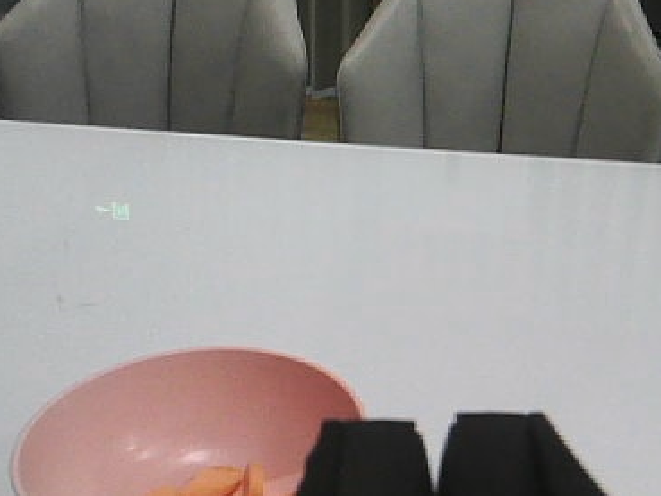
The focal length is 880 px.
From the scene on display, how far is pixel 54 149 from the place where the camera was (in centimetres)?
89.5

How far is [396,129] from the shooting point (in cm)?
129.5

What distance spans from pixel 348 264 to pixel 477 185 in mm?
217

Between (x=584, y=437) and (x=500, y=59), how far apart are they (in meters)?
0.96

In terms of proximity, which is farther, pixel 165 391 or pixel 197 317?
pixel 197 317

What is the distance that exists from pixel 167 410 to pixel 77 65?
110.4cm

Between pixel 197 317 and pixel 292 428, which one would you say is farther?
pixel 197 317

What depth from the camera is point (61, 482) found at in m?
0.38

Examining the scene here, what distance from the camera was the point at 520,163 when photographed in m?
0.87

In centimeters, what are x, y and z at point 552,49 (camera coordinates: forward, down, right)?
(128.2, -29.5, 32.8)

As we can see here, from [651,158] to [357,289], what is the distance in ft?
2.38

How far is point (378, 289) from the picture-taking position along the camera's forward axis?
61.1 centimetres

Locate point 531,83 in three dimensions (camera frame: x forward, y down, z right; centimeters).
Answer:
(130.1, -24.7, 30.0)

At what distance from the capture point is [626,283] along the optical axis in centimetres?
61.9

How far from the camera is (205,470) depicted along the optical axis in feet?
1.36

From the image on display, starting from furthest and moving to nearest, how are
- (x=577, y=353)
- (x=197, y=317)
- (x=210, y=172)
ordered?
(x=210, y=172) > (x=197, y=317) > (x=577, y=353)

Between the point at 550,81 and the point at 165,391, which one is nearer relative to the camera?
the point at 165,391

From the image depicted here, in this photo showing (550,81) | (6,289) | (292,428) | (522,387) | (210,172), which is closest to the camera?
(292,428)

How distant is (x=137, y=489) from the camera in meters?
0.40

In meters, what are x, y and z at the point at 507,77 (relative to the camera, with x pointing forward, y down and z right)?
(1.321, -0.259, 0.269)

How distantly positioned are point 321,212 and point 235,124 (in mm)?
681

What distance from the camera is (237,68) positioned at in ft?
4.52

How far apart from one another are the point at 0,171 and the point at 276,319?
0.39 meters
